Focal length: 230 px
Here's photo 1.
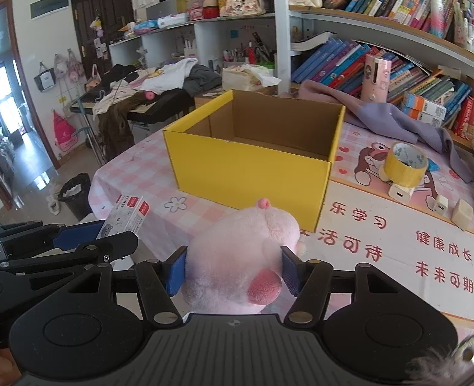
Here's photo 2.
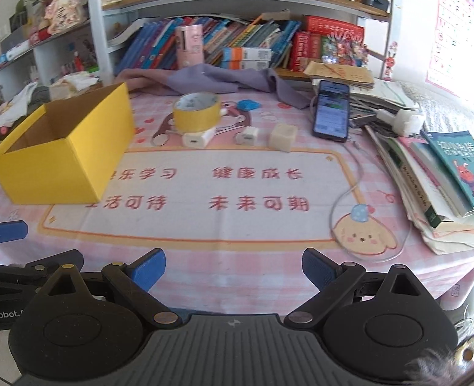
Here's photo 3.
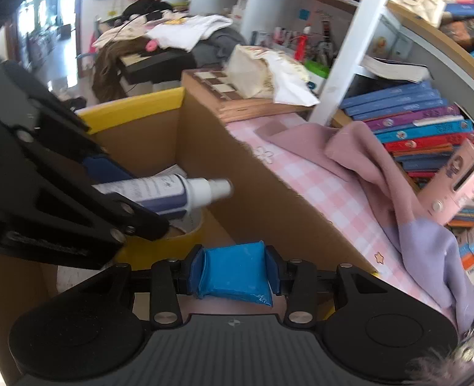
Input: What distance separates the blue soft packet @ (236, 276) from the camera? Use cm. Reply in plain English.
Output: I'd say 12.2 cm.
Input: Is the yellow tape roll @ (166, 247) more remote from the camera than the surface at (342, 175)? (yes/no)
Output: No
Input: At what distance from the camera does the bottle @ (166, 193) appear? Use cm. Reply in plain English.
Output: Looks like 14.4 cm.
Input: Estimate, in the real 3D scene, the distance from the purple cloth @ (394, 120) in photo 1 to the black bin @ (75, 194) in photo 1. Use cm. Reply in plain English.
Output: Just about 157.4 cm.
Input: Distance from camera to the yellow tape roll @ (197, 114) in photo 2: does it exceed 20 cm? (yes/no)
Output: Yes
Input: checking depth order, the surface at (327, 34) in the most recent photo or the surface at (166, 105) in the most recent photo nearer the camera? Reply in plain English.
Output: The surface at (166, 105) in the most recent photo sits closer.
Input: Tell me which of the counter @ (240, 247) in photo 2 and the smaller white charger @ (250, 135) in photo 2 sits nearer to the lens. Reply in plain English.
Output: It's the counter.
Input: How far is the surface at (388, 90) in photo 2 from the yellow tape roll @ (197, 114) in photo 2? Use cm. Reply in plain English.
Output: Roughly 50.9 cm.
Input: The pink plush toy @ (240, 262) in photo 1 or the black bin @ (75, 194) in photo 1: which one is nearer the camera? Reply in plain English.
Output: Closer: the pink plush toy
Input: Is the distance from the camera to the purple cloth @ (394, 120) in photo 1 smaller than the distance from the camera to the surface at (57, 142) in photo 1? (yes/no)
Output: Yes
